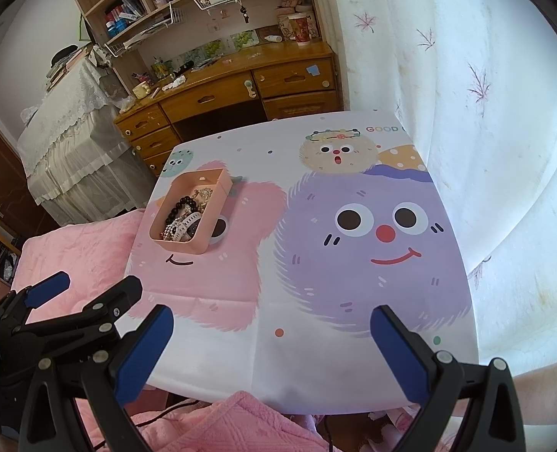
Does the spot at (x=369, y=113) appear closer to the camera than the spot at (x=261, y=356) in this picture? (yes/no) no
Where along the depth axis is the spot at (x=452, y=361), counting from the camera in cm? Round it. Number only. 5
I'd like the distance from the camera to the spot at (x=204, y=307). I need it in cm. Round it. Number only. 36
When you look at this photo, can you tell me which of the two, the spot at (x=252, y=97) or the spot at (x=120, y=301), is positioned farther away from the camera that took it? spot at (x=252, y=97)
